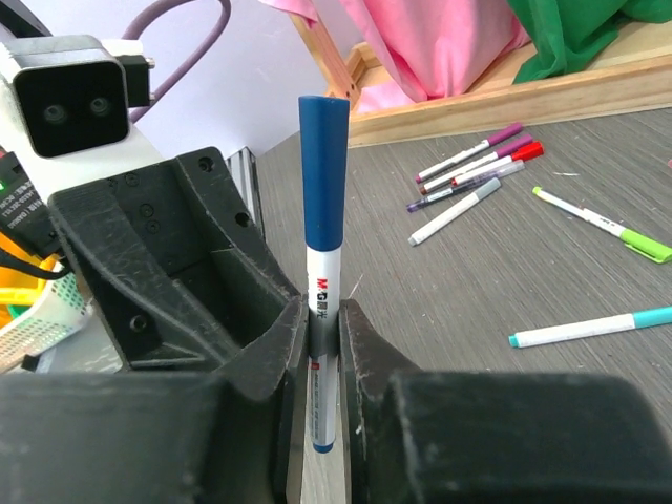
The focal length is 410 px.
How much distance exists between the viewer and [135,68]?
0.606 ft

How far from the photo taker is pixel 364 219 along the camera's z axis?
1.815ft

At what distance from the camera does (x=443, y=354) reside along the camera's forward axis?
0.387m

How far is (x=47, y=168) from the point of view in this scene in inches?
6.97

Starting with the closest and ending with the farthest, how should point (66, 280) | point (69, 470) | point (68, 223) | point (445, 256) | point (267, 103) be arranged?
point (69, 470) < point (68, 223) < point (445, 256) < point (66, 280) < point (267, 103)

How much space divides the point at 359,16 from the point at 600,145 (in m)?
0.307

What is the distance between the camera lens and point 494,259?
1.376ft

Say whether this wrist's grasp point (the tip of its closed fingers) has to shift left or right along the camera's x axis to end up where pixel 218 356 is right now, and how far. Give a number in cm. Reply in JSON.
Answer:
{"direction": "left", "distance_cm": 3.7}

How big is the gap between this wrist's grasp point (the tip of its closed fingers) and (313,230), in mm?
44

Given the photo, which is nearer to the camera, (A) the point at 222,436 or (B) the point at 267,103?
(A) the point at 222,436

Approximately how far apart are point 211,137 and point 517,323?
0.693 metres

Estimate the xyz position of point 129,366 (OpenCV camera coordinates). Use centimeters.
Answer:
(-8.7, 4.8, 17.7)

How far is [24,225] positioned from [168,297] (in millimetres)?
132

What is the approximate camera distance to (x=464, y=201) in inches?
18.55

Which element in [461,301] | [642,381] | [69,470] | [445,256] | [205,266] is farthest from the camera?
[445,256]

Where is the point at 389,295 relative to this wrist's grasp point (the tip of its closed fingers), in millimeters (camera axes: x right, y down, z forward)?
(67, 25, 311)

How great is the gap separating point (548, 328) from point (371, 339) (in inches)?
11.99

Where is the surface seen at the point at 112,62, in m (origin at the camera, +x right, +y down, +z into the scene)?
(-0.091, -0.081, 0.170)

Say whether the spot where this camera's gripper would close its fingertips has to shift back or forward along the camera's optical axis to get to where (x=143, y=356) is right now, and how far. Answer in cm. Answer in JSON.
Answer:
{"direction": "forward", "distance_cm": 2.9}

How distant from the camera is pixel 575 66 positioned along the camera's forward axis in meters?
0.480

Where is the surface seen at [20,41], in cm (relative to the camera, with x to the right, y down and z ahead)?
(-12.2, -8.5, 16.1)

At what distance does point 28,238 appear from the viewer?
229 millimetres

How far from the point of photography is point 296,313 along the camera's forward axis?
12.4cm

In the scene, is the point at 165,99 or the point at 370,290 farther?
the point at 165,99

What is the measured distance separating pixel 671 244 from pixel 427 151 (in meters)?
0.304

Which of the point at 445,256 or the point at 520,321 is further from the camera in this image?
the point at 445,256

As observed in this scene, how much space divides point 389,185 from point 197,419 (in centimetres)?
55.3
